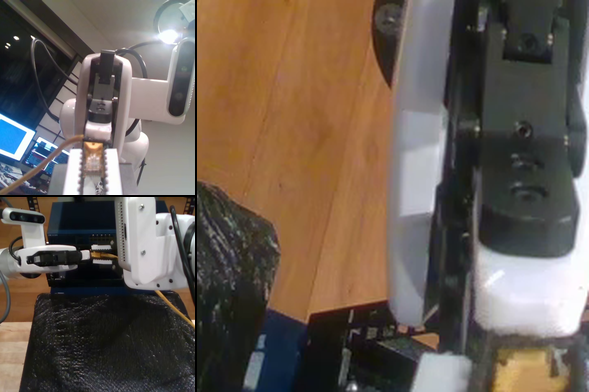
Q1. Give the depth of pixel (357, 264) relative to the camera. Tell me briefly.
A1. Close to 2.09 m.

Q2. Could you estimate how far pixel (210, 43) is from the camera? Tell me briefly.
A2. 1.89 m from the camera.

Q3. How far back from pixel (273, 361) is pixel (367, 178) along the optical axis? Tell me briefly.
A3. Around 1.41 m deeper.

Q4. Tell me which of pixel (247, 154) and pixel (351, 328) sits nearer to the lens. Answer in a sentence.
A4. Pixel (351, 328) is the nearer one.

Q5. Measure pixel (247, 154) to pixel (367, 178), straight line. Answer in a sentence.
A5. It's about 0.32 m.

